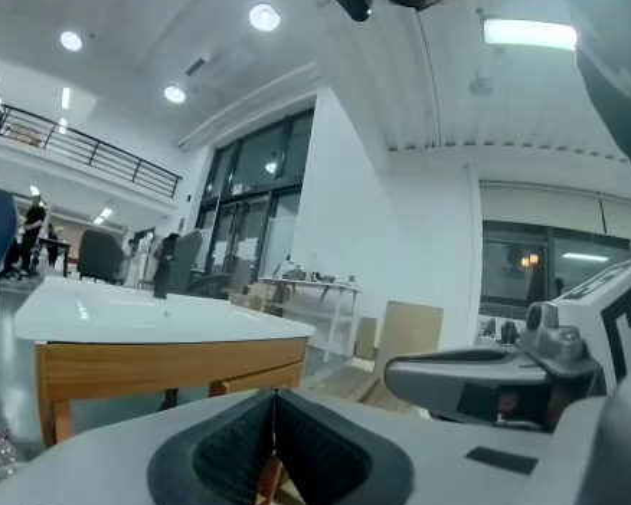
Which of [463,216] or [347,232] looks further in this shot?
[347,232]

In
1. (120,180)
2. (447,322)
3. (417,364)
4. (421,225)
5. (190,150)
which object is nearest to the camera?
(417,364)

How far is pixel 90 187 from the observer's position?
11.558ft

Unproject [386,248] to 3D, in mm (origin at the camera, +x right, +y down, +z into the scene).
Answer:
(871, -61, 2667)

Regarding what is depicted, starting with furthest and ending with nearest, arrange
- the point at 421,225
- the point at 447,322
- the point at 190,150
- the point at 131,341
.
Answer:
the point at 190,150
the point at 421,225
the point at 447,322
the point at 131,341

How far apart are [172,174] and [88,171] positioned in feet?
8.064

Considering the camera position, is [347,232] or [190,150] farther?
[190,150]

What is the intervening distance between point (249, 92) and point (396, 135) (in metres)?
4.051

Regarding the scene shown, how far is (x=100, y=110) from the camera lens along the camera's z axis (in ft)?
11.443

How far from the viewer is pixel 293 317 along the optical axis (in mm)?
2743

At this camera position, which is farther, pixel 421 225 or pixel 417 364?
pixel 421 225

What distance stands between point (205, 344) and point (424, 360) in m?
0.308

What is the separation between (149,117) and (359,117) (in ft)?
20.765

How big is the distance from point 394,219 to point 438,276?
2.844 ft

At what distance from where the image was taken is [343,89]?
1779 millimetres

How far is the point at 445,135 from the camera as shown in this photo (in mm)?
2391

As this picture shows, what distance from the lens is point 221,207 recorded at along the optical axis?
193.78 inches

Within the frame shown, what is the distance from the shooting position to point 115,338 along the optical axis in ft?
0.582

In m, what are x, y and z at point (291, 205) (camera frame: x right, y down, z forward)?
(-0.423, -0.886, 3.995)

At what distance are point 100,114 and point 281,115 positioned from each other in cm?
481.4

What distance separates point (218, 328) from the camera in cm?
31.8

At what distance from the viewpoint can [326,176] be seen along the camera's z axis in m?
3.340

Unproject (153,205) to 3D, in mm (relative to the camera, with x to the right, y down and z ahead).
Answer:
(-4433, -1474, 5009)
